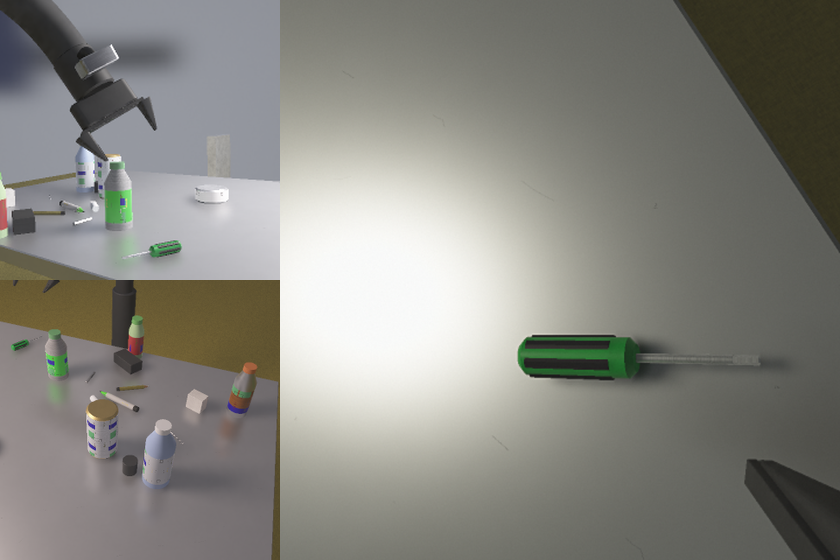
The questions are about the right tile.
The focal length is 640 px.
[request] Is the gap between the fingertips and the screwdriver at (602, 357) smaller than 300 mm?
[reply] yes
